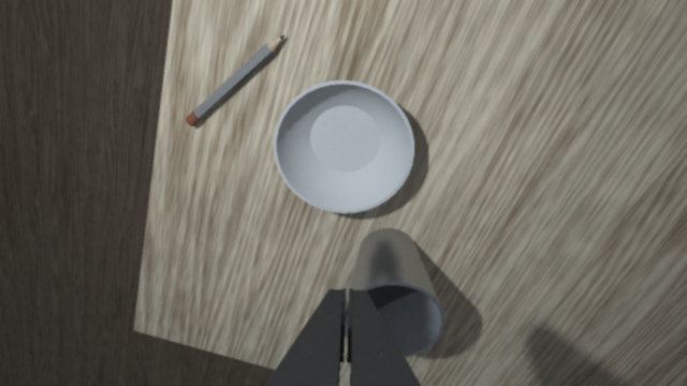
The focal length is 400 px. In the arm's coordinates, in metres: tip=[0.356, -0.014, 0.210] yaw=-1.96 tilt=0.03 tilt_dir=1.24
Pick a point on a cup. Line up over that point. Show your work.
Cup: at (398, 302)
Spot straight below the gripper: (361, 107)
Error right in the picture: about 0.047 m
Error up in the picture: about -0.197 m
Picture right, in the arm's axes = (cos(yaw), sin(yaw)) = (cos(-1.96), sin(-1.96)) = (-0.379, -0.925)
Picture up, in the arm's axes = (-sin(yaw), cos(yaw)) = (0.925, -0.379)
Move = error right * picture right + error up * picture up = 0.047 * (-0.379, -0.925) + (-0.197) * (0.925, -0.379) = (-0.200, 0.031) m
New position = tip + move = (0.356, -0.014) + (-0.200, 0.031) = (0.156, 0.017) m
Length of the move = sqrt((-0.200)^2 + 0.031^2) = 0.202 m
Lined up before the move (within 0.02 m)? 0.202 >= 0.02, so no
